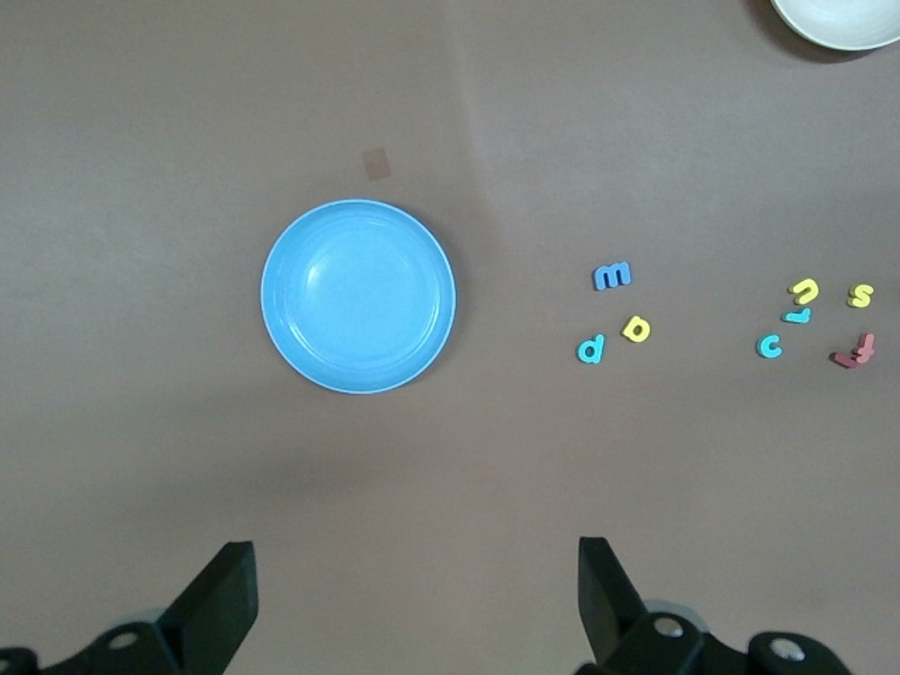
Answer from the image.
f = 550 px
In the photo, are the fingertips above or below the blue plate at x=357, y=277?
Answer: In the photo, the fingertips are below the blue plate at x=357, y=277.
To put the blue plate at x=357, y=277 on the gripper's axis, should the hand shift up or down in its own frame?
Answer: It's up.
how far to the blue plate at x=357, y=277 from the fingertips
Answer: 17.0 in from the fingertips.
